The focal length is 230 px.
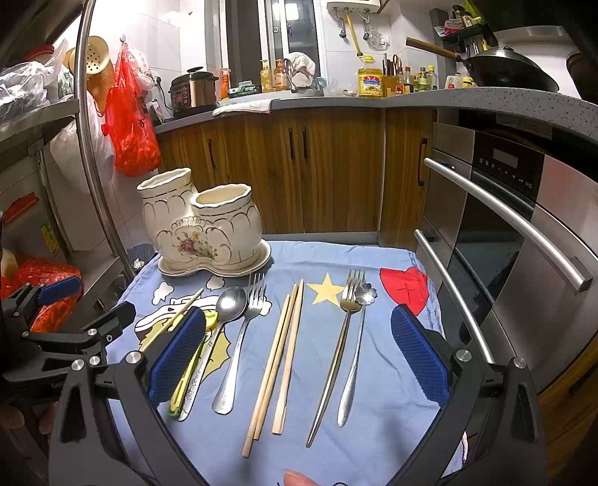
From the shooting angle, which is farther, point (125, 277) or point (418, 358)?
point (125, 277)

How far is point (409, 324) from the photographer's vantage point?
9.1cm

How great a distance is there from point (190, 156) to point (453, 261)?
1229mm

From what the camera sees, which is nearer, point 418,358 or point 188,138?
point 418,358

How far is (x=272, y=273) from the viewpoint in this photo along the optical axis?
0.321 m

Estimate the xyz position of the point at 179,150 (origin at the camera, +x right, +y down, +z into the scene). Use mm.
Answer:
(-627, -509, 1041)

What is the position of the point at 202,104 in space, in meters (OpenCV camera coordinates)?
(-0.532, -0.795, 1.039)

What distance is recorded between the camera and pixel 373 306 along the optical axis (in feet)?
0.843

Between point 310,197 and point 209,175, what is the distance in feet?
1.807

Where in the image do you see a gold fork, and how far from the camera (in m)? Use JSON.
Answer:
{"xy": [336, 354], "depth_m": 0.208}

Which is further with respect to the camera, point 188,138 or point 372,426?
point 188,138

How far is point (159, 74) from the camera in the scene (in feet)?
2.987

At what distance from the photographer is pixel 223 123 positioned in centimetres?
96.4

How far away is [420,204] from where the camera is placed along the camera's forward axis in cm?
64.8

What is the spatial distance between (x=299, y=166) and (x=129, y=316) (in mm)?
1042

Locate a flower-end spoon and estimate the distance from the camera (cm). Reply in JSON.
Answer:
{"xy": [350, 387], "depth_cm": 17.6}

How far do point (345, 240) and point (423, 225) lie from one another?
656mm

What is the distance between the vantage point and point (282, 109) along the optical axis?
3.032 ft

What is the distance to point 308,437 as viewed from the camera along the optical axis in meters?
0.139
